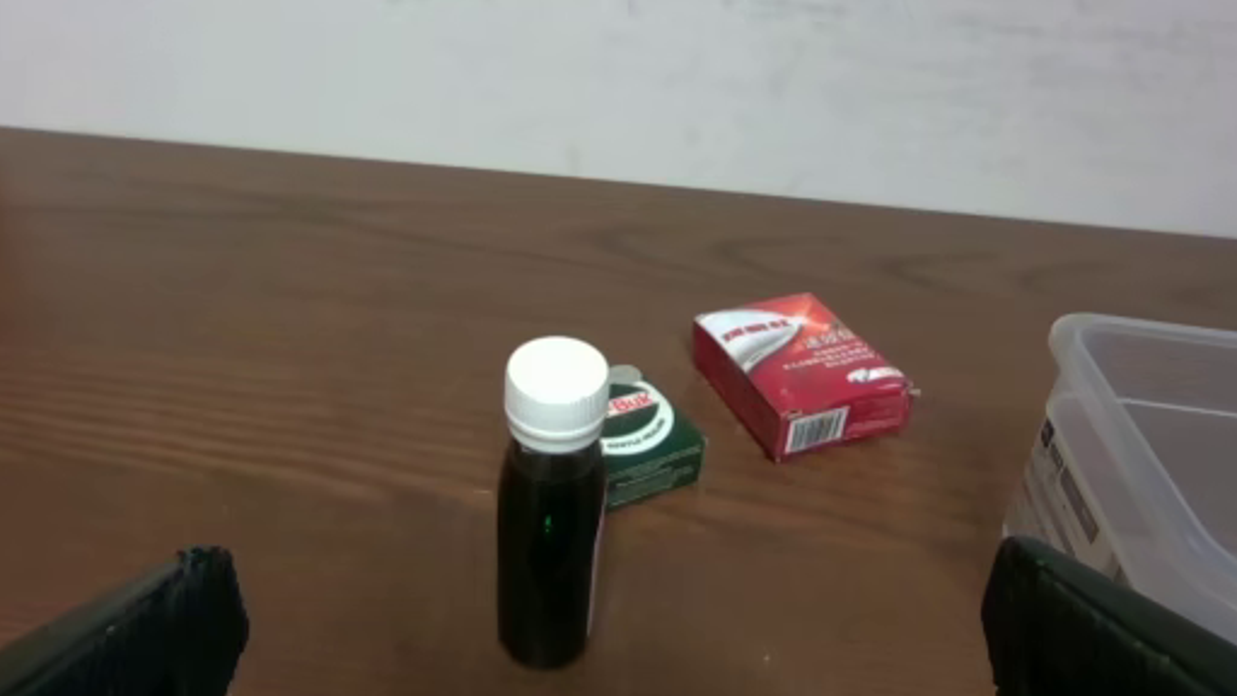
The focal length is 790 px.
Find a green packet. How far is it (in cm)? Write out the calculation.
Pixel: (651, 438)
Opposite edges: (648, 383), (657, 494)
Apparent size = √((657 − 648)² + (494 − 383)²) = 111 px
True size ≈ 4.8 cm
Depth = focal length × true size ÷ apparent size = 790 × 4.8 ÷ 111 = 34.2 cm
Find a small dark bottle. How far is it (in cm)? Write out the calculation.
Pixel: (554, 378)
Opposite edges: (498, 502), (602, 504)
Apparent size = √((602 − 498)² + (504 − 502)²) = 104 px
True size ≈ 3.0 cm
Depth = focal length × true size ÷ apparent size = 790 × 3.0 ÷ 104 = 22.8 cm
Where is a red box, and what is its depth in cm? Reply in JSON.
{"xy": [812, 387], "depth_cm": 35.2}
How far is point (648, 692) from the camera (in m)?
0.26
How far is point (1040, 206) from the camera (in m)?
0.59
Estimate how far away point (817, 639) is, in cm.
27.9
